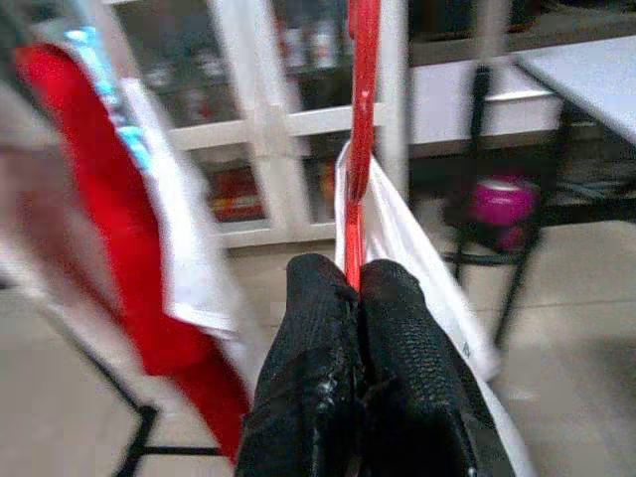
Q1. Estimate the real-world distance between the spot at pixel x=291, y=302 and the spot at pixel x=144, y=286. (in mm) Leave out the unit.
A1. 322

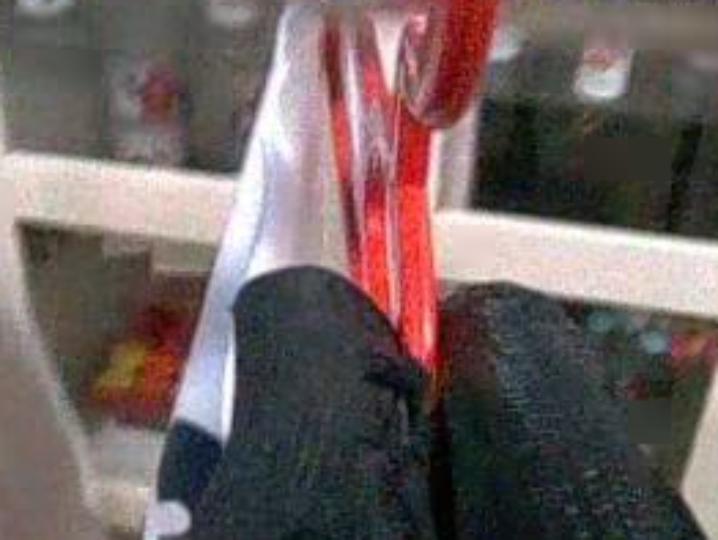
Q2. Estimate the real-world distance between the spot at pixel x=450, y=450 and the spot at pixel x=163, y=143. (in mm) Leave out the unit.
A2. 872

